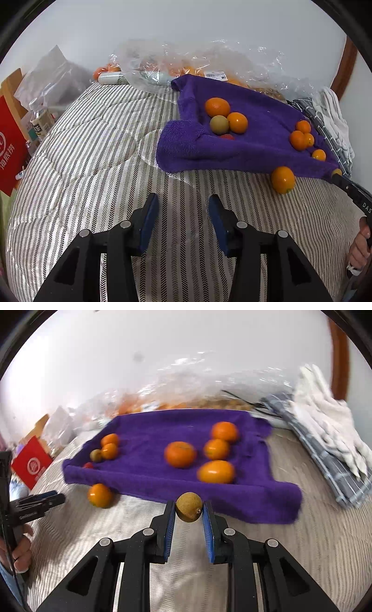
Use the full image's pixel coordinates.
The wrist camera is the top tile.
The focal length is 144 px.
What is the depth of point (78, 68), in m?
0.319
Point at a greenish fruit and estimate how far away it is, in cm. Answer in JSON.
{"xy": [219, 124], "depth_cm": 17.6}
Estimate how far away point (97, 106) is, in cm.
21.1
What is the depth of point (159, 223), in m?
0.112
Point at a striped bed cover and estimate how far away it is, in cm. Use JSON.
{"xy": [93, 151], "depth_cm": 14.8}
